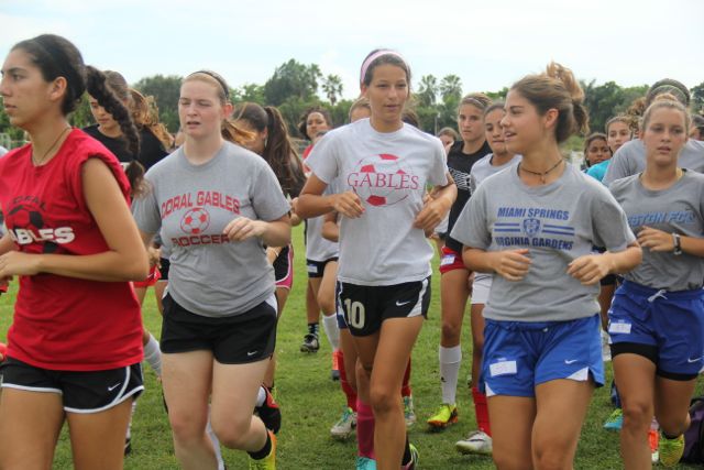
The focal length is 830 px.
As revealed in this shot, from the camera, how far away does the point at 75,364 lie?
3.42 meters

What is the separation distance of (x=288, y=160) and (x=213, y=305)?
2.22 metres

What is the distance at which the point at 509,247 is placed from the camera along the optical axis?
4141 millimetres

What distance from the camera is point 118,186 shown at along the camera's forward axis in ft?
11.2

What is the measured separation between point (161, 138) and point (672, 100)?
144 inches

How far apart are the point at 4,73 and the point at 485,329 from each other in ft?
8.38

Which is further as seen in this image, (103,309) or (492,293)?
(492,293)

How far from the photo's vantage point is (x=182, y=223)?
14.1ft

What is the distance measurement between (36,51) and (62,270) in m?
0.91

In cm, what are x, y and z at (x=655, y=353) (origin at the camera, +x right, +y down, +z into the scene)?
(176, 69, 484)

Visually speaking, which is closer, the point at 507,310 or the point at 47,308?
the point at 47,308

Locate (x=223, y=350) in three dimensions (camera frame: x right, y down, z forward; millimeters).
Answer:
(-674, 608, 4383)

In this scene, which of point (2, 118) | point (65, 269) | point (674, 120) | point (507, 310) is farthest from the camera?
point (2, 118)

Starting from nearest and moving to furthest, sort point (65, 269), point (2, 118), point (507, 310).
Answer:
point (65, 269) < point (507, 310) < point (2, 118)

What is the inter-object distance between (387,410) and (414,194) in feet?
4.11

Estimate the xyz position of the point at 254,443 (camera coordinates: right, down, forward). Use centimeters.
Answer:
(-55, 117, 467)

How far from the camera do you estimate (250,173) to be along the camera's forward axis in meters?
4.42

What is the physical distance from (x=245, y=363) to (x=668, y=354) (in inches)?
95.9

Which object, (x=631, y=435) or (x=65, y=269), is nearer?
(x=65, y=269)

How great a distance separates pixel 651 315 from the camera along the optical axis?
15.9 ft

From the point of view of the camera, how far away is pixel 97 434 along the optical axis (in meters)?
3.43

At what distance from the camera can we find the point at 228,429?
434 cm

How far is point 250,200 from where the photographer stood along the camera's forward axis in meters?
4.42
